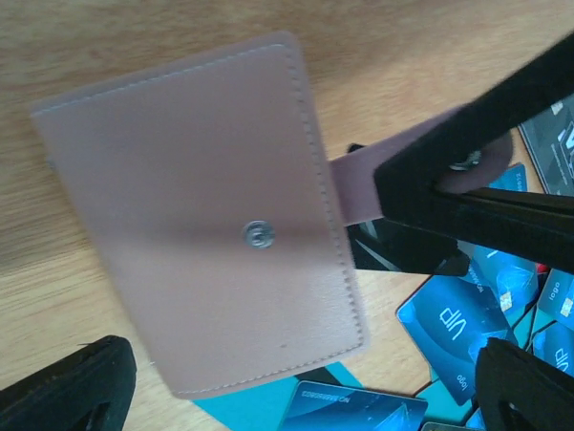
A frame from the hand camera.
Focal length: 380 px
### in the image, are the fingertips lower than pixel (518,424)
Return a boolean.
false

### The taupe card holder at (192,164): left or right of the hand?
left

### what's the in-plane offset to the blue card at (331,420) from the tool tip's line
right 1.3 cm, down 9.2 cm

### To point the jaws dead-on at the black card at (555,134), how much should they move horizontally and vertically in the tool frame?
right 13.7 cm, up 2.9 cm

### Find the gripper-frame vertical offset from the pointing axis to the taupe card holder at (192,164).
up 4.2 cm

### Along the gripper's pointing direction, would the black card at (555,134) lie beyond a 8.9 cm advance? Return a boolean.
true

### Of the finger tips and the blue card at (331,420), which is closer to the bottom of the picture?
the blue card at (331,420)

